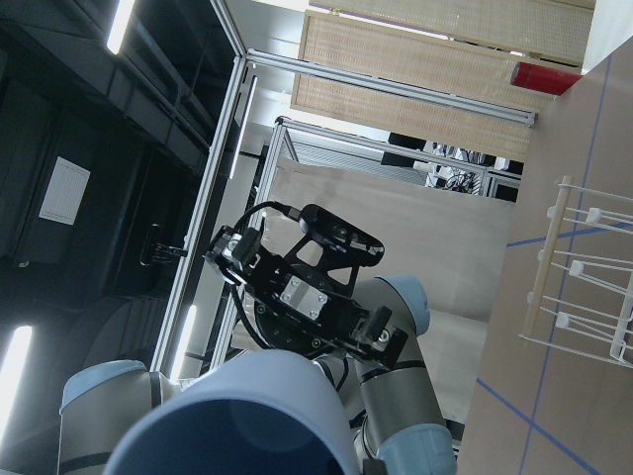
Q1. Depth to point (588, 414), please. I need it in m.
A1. The depth is 0.743 m.

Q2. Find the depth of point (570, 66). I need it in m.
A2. About 1.731 m from the camera.

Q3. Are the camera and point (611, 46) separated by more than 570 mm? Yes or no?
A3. yes

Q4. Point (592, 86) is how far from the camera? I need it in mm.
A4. 1027 mm or so.

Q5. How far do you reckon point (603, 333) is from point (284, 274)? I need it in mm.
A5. Somewhere around 671 mm.

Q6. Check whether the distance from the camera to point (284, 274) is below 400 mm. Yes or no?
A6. yes

